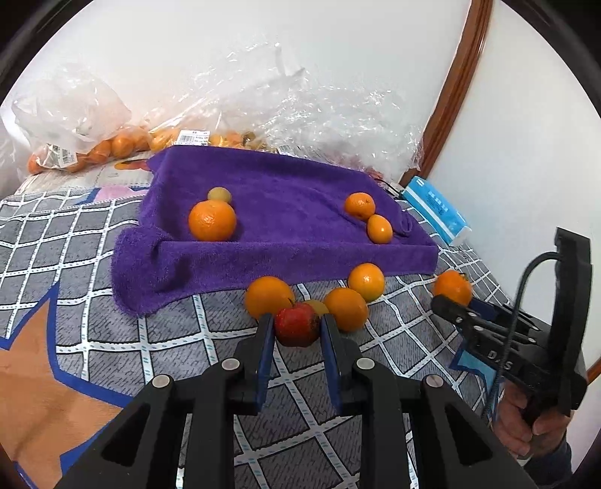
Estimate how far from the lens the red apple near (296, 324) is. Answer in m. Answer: about 0.107 m
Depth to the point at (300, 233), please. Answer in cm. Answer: about 24.2 cm
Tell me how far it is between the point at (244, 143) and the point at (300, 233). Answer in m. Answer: about 0.224 m
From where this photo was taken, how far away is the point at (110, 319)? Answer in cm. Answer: about 10.9 cm
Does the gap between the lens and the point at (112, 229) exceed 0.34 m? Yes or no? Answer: no
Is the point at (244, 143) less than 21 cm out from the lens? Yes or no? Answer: no
